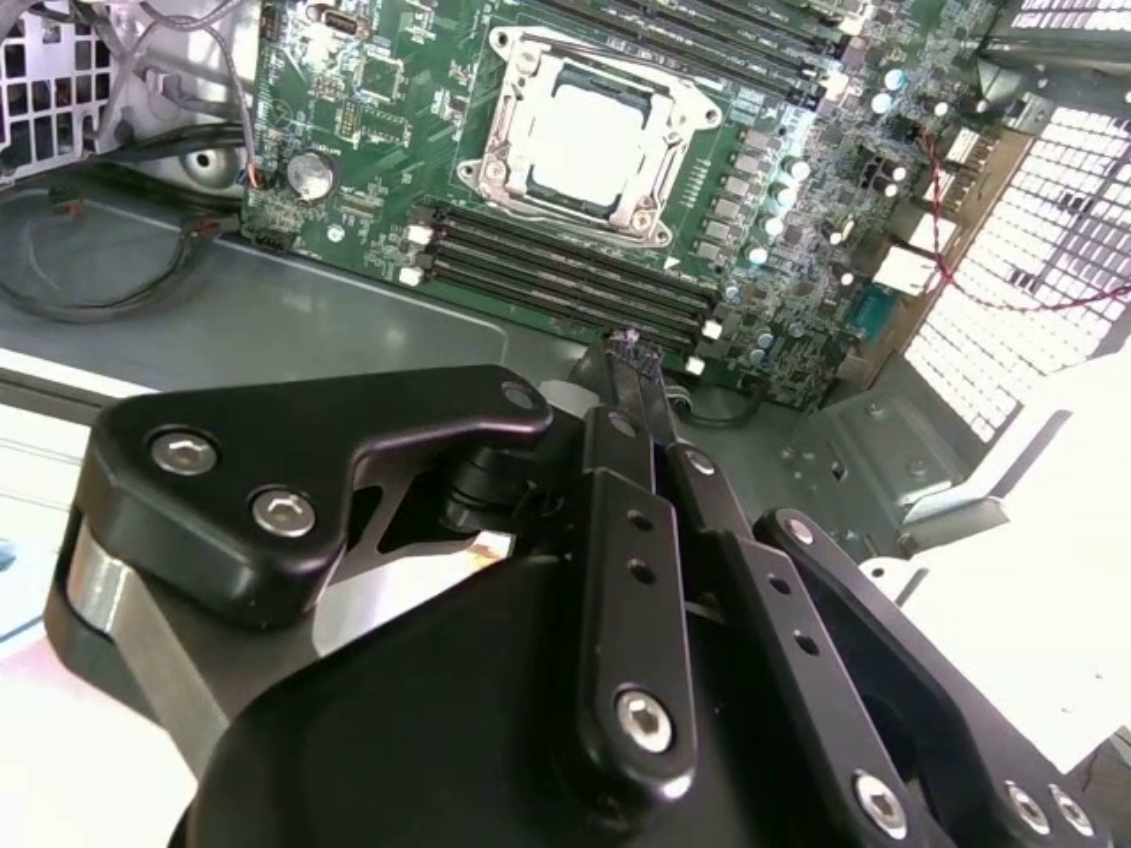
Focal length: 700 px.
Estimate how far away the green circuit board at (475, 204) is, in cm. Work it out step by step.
Real span ≈ 29.8 cm
Endpoints: (246, 204), (895, 204)
Span in pixels = 895 − 246 = 649 px
Distance = focal length × real span / span in pixels = 700 × 29.8 / 649 = 32.1 cm
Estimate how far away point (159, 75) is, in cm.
30.7
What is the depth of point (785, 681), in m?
0.075
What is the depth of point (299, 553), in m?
0.070
